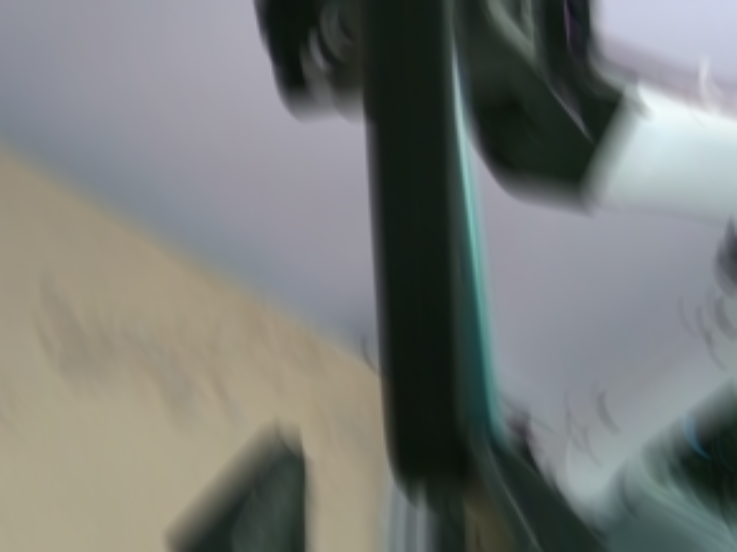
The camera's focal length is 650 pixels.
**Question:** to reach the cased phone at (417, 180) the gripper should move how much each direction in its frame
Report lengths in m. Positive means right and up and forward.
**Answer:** [0.004, 0.040, 0.016]

